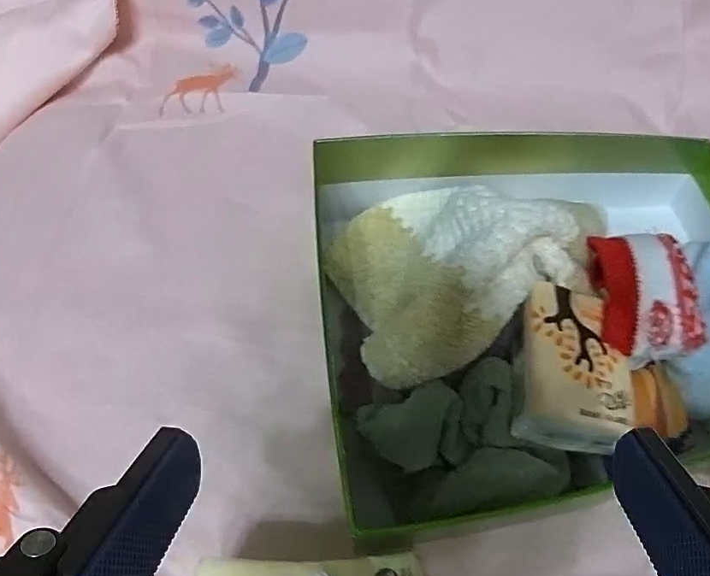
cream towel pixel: (x=448, y=280)
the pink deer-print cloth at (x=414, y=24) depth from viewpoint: 16 in
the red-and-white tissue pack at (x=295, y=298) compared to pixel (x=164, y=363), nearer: not in view
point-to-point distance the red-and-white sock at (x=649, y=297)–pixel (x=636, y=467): 5 in
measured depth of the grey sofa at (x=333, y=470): not in this picture
